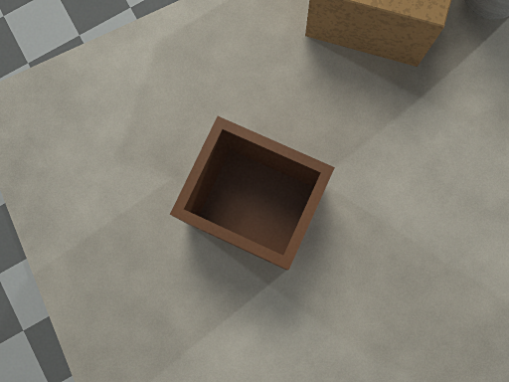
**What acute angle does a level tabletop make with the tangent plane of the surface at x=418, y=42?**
90 degrees

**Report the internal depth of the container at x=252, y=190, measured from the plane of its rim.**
0.05m

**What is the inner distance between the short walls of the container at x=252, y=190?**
0.06m

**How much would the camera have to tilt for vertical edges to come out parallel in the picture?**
81 degrees

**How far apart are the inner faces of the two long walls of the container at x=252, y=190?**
0.05m

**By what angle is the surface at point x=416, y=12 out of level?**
2 degrees

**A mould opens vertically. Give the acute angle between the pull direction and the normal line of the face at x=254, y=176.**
0 degrees

